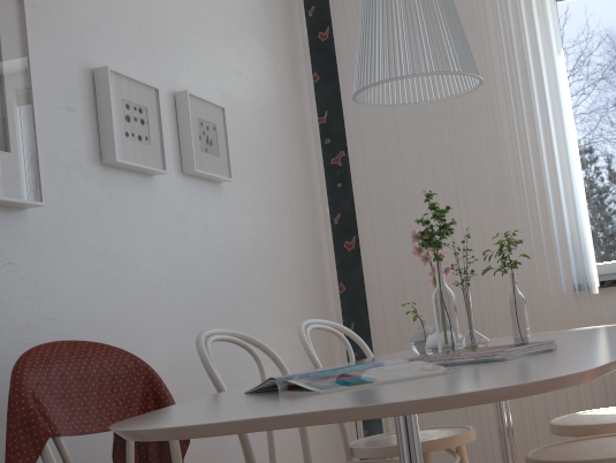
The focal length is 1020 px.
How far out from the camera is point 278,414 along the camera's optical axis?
4.45 feet

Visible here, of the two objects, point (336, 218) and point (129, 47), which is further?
point (336, 218)

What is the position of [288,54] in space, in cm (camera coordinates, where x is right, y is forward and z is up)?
(-9, 462, 80)

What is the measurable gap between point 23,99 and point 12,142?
0.13m

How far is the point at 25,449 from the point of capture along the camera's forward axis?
2017 mm

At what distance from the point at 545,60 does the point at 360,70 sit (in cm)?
241

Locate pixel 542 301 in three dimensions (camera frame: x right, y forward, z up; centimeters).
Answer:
(101, 435, -30)

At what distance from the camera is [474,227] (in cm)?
446

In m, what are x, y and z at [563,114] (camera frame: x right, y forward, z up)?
(1.12, 4.39, 0.51)

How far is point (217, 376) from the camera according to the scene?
2510 millimetres

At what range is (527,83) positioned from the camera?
4419 mm

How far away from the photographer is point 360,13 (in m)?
2.25

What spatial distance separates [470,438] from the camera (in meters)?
3.07

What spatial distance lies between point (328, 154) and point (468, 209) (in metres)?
0.74

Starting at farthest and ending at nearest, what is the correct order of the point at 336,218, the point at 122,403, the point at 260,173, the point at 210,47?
the point at 336,218
the point at 260,173
the point at 210,47
the point at 122,403

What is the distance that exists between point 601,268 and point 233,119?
6.08ft

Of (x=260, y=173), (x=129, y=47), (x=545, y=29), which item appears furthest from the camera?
(x=545, y=29)

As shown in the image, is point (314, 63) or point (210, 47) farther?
point (314, 63)

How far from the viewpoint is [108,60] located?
3023 millimetres

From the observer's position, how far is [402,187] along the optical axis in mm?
4585

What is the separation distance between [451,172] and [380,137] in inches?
14.8

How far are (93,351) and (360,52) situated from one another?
2.87 ft

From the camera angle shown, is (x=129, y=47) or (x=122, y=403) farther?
(x=129, y=47)
